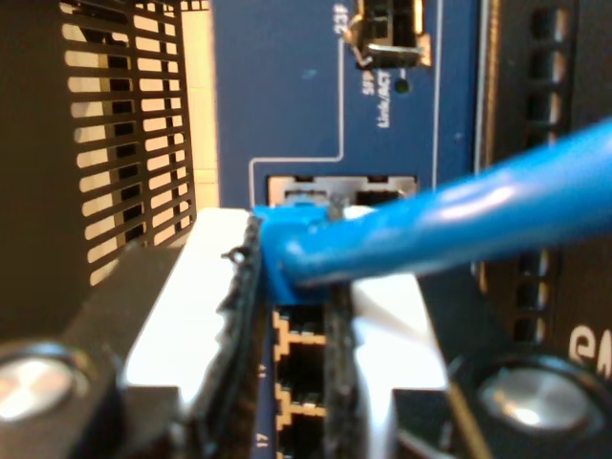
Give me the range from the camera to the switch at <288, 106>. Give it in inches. about 3.8 in
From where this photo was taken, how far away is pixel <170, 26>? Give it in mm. about 464 mm
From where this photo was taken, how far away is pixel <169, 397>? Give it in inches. about 2.5 in
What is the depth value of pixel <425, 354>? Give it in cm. about 7.0 cm
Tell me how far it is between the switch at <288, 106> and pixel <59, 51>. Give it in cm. about 25.9 cm
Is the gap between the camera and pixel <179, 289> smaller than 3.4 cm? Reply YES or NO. NO
